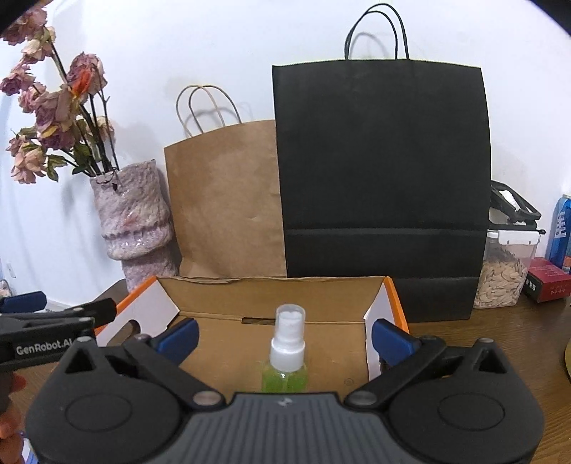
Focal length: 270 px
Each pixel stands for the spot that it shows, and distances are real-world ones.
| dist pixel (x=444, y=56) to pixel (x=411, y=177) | 245 mm. |
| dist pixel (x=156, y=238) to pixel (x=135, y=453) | 420 mm. |
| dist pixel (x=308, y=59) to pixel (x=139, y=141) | 348 mm. |
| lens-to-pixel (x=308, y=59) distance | 317 mm. |
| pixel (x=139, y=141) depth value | 428 mm. |
